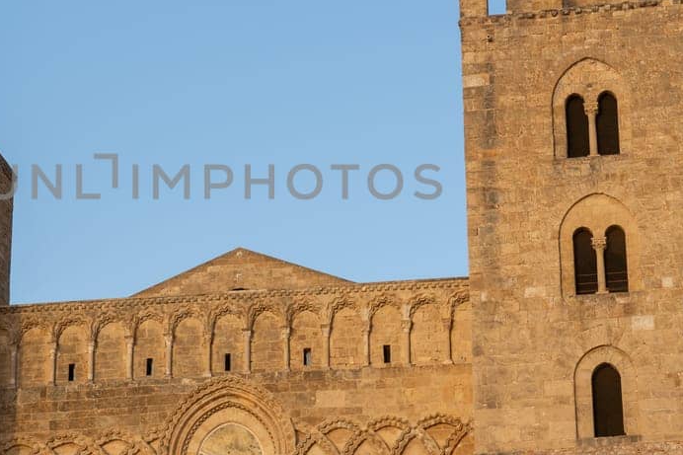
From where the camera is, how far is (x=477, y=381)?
2990 centimetres

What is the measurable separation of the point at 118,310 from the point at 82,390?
165cm

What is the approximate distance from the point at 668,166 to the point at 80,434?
11.7 meters

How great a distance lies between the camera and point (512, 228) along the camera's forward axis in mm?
30835

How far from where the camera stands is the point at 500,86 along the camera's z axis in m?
31.8

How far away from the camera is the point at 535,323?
30208 millimetres

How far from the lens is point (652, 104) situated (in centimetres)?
3137

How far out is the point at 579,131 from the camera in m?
32.0

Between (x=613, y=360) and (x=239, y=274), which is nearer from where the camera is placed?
(x=613, y=360)

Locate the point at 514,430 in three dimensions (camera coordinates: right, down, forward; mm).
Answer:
(2736, 3222, 29647)

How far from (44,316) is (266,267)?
4.40m

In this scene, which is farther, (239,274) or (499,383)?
(239,274)

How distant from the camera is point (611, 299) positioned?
30.2 metres

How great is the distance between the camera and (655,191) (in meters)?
30.8

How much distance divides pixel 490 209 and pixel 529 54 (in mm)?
2944

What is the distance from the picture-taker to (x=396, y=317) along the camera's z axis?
33.7 metres

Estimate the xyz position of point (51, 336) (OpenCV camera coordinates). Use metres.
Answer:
(-5.48, 2.06, 34.74)

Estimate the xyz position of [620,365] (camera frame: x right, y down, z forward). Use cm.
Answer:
(443, 220, 2986)

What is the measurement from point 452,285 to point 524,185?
3.18 meters

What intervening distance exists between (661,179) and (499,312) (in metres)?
3.50
